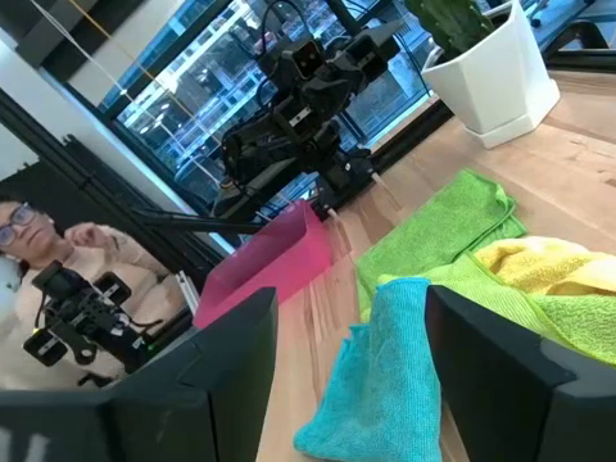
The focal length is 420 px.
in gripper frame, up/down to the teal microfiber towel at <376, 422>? For the arm to point straight at the teal microfiber towel at <376, 422>, its up/down shift in the gripper's own frame is 20.3 centimetres down.
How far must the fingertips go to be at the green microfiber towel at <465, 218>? Right now, the green microfiber towel at <465, 218> is 38.9 centimetres from the gripper tips.
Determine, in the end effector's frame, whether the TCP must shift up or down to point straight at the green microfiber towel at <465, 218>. In the end effector's frame, the vertical direction toward the green microfiber towel at <465, 218> is down.
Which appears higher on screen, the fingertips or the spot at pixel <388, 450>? In the camera image, the fingertips appear higher than the spot at pixel <388, 450>.
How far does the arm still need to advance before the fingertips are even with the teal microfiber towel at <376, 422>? The remaining forward travel before the fingers are even with the teal microfiber towel at <376, 422> is 16.0 centimetres.
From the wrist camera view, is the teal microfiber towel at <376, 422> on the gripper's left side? no
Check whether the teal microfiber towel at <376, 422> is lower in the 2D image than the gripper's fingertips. Yes.
